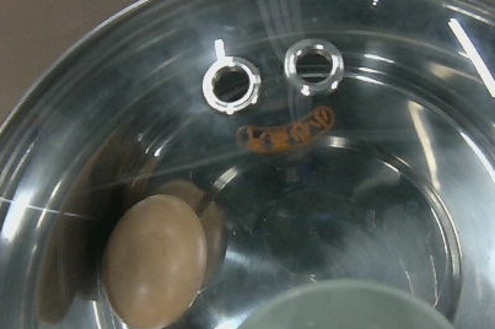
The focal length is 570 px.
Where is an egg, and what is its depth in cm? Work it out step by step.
Location: (156, 247)
Endpoints: (105, 257), (205, 268)
Apparent size = √((205 − 105)² + (268 − 257)²) = 101 px
True size ≈ 4.1 cm
Distance = focal length × true size ÷ apparent size = 570 × 4.1 ÷ 101 = 23.1 cm
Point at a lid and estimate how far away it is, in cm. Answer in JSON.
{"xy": [451, 130], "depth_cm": 23.9}
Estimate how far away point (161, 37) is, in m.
0.181
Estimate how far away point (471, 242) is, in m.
0.256
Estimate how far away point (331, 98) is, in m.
0.239
